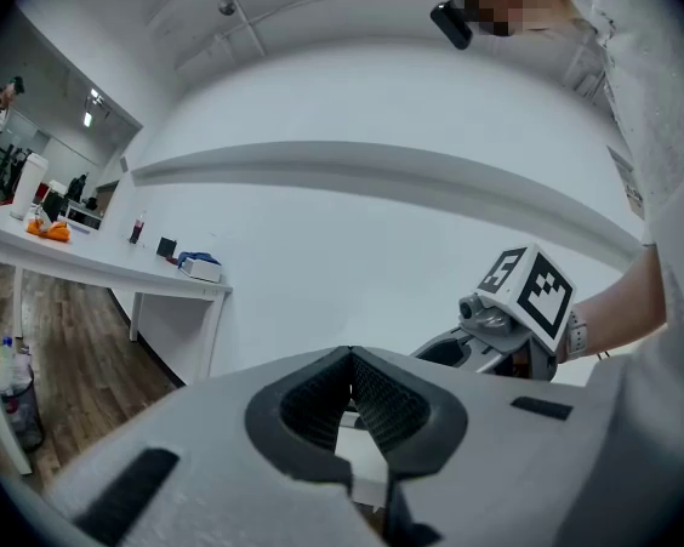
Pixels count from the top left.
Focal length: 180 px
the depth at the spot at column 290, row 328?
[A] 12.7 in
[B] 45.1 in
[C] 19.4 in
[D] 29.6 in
D
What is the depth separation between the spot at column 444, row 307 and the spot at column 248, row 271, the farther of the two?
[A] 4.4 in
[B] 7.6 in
B
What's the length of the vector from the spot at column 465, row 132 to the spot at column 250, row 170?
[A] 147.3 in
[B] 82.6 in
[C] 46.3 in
C
